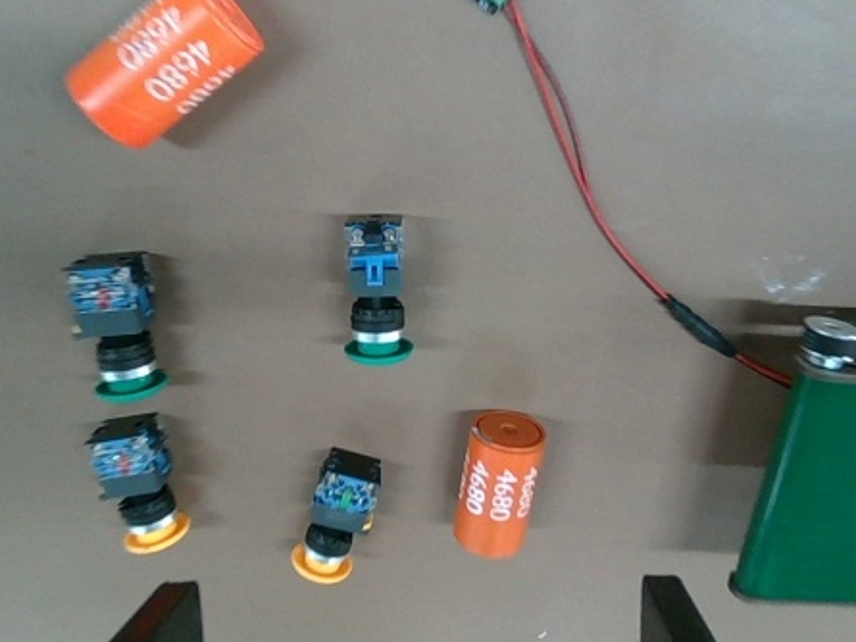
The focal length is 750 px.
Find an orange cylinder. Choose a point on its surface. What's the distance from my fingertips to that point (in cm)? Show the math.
Where the fingertips would meet: at (426, 595), depth ~ 16.4 cm
Orange cylinder: at (187, 41), depth ~ 33.3 cm
Forward = object depth - fingertip depth = 33.3 - 16.4 = 16.9 cm
Right of the fingertips ~ -11.8 cm
Down from the fingertips ~ -18.5 cm
Straight-line distance = sqrt(forward**2 + right**2 + down**2) = sqrt(16.9**2 + (-11.8)**2 + (-18.5)**2) = 27.7 cm
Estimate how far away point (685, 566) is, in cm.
52.6
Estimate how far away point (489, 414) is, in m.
0.461
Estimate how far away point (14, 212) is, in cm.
39.8
